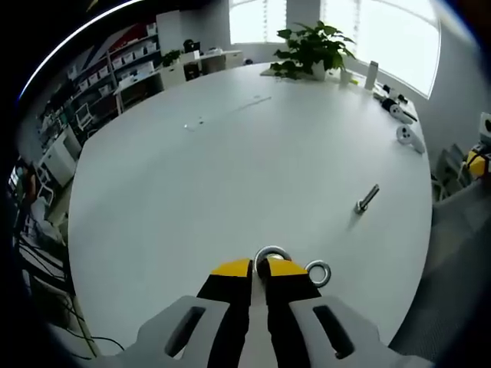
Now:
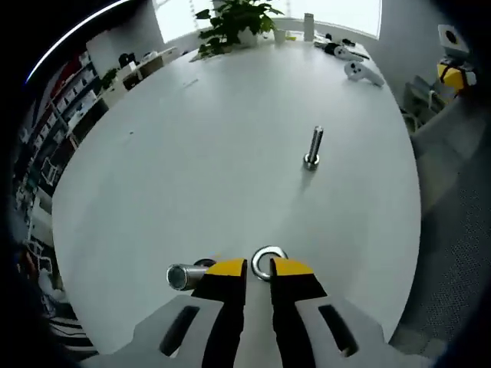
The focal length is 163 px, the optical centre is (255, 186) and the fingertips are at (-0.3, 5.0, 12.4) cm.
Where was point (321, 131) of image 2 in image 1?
[378, 188]
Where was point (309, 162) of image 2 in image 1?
[359, 207]
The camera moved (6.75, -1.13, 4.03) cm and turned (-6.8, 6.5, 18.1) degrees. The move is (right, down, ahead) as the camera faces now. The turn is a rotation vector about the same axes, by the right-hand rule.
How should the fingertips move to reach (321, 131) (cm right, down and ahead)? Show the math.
Match in image 1: (378, 188)
Lens distortion: too large to triangulate
Depth: about 14.3 cm
Right of the camera: about 6.4 cm
Down from the camera: about -5.4 cm
Offset = (right, down, depth) - fingertips = (6.4, -5.4, 14.3) - (-0.3, 5.0, 12.4) = (6.7, -10.4, 1.9) cm
If I closed now, would that point be between the fingertips? no
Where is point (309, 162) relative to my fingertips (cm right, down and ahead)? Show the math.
Match in image 1: (359, 207)
Lens distortion: too large to triangulate
Depth: about 18.3 cm
Right of the camera: about 6.4 cm
Down from the camera: about -2.8 cm
Offset = (right, down, depth) - fingertips = (6.4, -2.8, 18.3) - (-0.3, 5.0, 12.4) = (6.7, -7.8, 5.9) cm
If I closed now, would that point be between the fingertips? no
